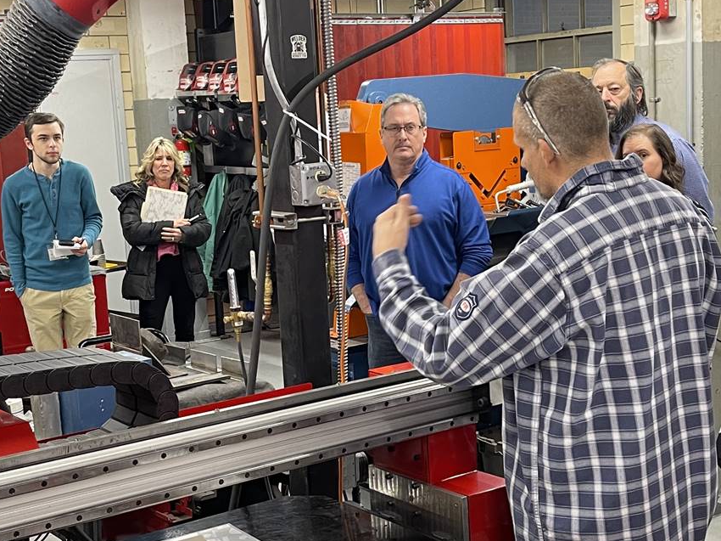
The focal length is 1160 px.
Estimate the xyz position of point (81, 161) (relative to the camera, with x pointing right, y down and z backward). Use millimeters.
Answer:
(-2285, -885, -9458)

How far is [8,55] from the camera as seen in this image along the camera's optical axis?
241cm

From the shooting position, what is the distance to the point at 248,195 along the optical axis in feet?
24.1

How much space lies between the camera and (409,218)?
6.23 ft

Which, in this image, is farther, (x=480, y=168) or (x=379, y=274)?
(x=480, y=168)

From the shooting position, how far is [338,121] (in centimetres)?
245

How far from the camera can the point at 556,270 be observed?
5.75 ft

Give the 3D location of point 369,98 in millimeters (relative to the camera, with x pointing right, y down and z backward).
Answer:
(49, -967, -6550)

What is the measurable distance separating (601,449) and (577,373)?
0.12 m

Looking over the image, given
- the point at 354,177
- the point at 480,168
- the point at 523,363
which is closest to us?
the point at 523,363

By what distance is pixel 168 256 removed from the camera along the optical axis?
648 centimetres

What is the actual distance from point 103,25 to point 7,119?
872 centimetres

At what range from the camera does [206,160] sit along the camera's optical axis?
303 inches

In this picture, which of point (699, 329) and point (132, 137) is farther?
point (132, 137)

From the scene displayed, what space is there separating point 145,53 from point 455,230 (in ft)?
22.4

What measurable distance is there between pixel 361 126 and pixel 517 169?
49.3 inches

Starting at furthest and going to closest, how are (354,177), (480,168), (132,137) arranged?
(132,137) > (480,168) > (354,177)

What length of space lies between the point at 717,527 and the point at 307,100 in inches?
104

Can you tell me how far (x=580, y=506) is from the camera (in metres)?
1.80

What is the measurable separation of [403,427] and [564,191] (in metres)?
0.47

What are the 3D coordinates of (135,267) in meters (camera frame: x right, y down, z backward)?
(-1.24, -0.01, -6.36)

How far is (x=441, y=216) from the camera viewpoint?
3.97 metres

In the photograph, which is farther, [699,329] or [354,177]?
[354,177]
